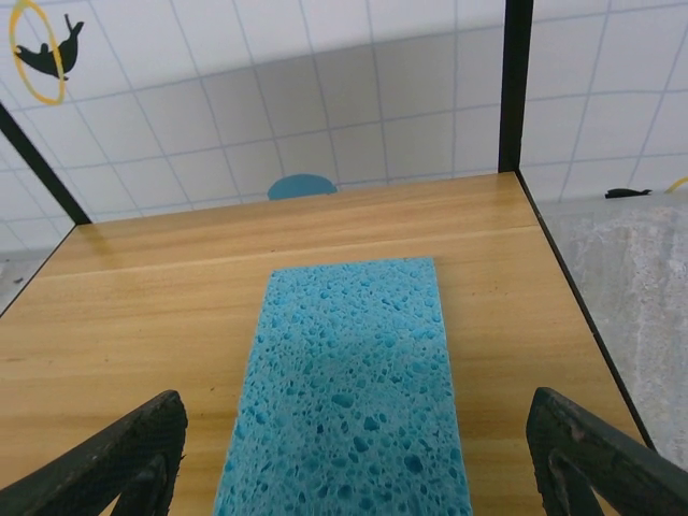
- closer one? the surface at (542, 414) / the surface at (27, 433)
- The surface at (542, 414).
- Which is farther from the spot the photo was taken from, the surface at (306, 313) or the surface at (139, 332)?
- The surface at (139, 332).
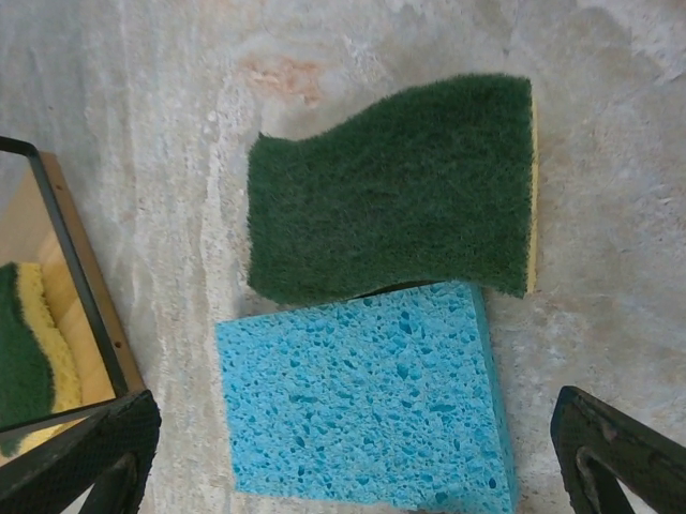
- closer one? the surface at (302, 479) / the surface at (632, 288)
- The surface at (632, 288).
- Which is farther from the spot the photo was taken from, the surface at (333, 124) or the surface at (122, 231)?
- The surface at (122, 231).
